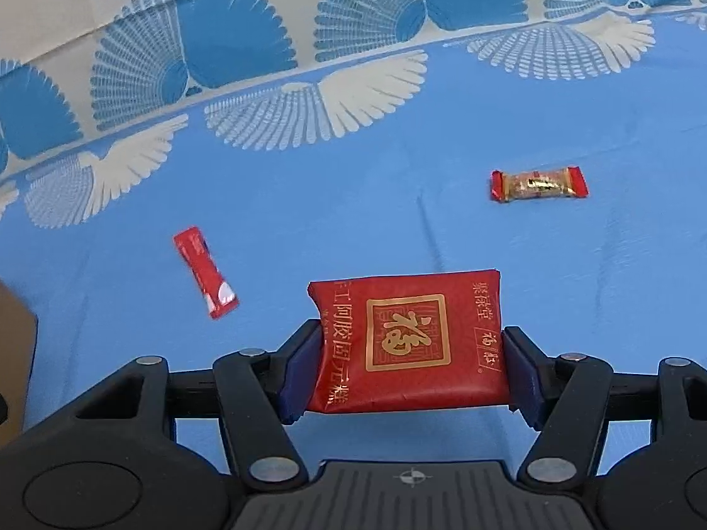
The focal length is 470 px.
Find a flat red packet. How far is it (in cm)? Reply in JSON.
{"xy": [406, 346], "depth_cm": 13.5}
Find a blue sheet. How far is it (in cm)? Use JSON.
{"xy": [702, 305], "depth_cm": 25.1}
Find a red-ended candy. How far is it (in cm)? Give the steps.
Position in the image: (539, 185)
Opposite edges: (490, 187), (585, 182)
Size in pixels = sqrt((585 - 490)**2 + (187 - 182)**2) = 95 px
Real size ~ 7.3 cm
Distance from the camera = focal length * real size / size in pixels = 470 * 7.3 / 95 = 36.1 cm
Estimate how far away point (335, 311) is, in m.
0.14
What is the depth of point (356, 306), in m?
0.14
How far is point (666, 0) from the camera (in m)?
0.55
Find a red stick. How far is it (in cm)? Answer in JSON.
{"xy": [206, 273], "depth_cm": 33.5}
